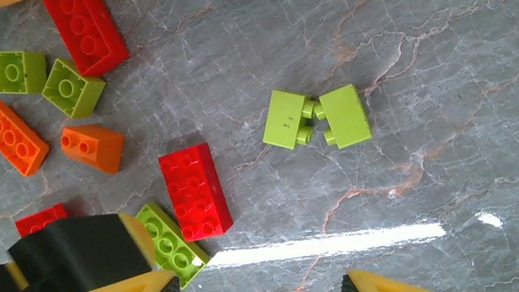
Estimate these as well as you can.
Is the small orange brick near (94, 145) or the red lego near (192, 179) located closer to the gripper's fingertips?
red lego
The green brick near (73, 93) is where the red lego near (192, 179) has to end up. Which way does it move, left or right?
left
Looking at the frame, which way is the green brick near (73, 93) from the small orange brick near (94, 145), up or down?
up
